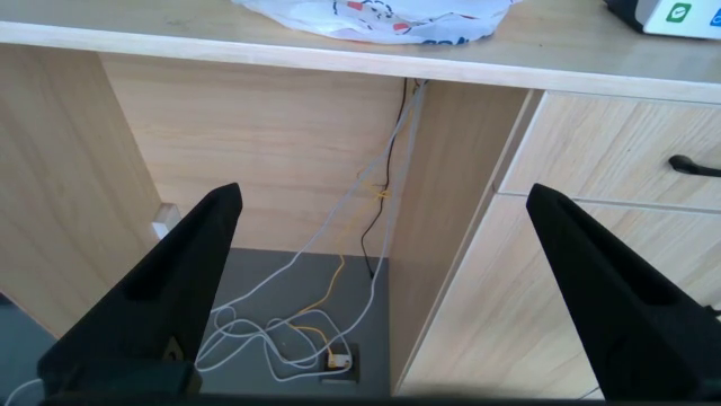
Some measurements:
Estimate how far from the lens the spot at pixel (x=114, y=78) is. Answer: The depth is 89.3 centimetres.
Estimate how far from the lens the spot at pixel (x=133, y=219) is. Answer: The depth is 103.1 centimetres.
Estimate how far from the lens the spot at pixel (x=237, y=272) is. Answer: The depth is 128.2 centimetres.
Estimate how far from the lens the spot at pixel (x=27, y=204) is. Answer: The depth is 70.6 centimetres.
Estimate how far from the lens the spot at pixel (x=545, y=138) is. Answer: The depth is 36.2 centimetres.
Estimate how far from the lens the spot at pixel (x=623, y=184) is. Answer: The depth is 38.5 centimetres.
